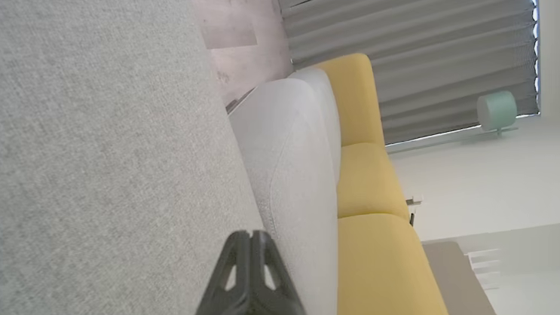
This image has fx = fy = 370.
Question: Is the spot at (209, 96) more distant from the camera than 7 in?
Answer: Yes.

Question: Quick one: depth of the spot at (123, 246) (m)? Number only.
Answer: 0.163

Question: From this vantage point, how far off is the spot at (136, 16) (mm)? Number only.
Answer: 233

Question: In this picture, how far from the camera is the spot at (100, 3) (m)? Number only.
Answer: 0.197

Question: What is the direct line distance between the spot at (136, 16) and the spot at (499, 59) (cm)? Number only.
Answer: 378.0

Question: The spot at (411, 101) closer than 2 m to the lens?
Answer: No.

